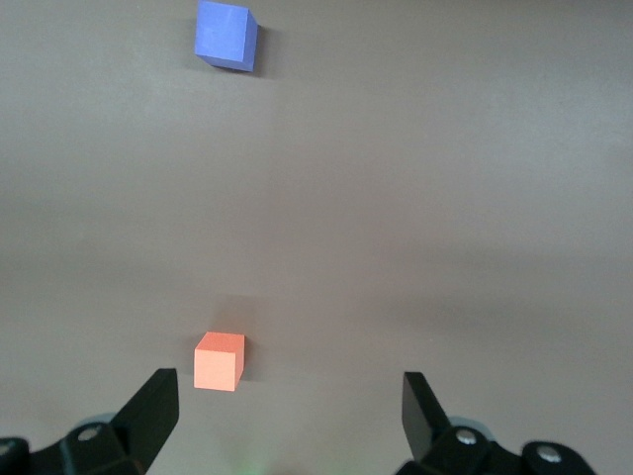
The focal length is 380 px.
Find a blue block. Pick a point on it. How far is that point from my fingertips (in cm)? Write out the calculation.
Where the fingertips would meet: pixel (293, 378), depth ~ 16.4 cm
Blue block: pixel (227, 27), depth ~ 44.7 cm
Forward = object depth - fingertip depth = 44.7 - 16.4 = 28.3 cm
Right of the fingertips ~ -9.6 cm
Down from the fingertips ~ -30.9 cm
Total distance = sqrt(forward**2 + right**2 + down**2) = sqrt(28.3**2 + (-9.6)**2 + (-30.9)**2) = 43.0 cm
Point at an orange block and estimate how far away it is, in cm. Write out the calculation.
Position in the image: (219, 356)
Edge pixels: (216, 389), (221, 333)
Size in the image = sqrt((221 - 216)**2 + (389 - 333)**2) = 56 px
Real size ~ 8.2 cm
Depth = focal length * real size / size in the image = 380 * 8.2 / 56 = 55.6 cm
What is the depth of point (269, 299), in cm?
58.7
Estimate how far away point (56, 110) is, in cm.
53.0
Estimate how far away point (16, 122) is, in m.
0.535
